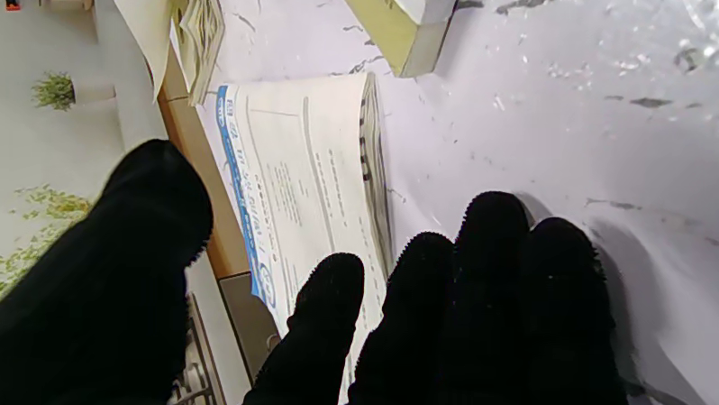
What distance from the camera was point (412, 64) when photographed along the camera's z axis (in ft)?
0.494

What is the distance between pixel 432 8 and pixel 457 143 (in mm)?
40

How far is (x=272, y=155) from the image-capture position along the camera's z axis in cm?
31.5

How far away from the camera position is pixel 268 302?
0.453m

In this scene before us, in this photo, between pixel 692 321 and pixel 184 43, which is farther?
pixel 184 43

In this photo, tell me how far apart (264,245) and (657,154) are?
0.352m

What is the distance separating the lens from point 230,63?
0.404 metres

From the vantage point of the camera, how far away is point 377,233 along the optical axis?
0.680 ft

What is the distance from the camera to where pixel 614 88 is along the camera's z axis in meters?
0.100

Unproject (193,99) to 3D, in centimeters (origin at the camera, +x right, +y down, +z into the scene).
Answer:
(-19.0, -11.7, 56.9)

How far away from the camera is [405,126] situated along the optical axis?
179 millimetres

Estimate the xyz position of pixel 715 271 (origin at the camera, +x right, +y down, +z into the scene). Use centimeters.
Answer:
(6.6, 1.3, 8.9)

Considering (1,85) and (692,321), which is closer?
(692,321)

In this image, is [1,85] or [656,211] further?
[1,85]

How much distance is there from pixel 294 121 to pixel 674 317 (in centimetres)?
19.9

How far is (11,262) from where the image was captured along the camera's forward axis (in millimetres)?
647

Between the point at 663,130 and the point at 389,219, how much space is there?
123 mm

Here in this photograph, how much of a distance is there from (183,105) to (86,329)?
898 mm

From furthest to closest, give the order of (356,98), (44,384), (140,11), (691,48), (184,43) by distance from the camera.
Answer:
(184,43) > (140,11) > (356,98) > (691,48) > (44,384)

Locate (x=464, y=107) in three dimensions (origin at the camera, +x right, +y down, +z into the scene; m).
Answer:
(0.031, -0.028, 0.146)

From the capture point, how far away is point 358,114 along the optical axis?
0.634ft

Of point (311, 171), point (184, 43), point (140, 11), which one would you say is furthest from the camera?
point (184, 43)

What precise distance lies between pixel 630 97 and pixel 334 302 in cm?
8.1
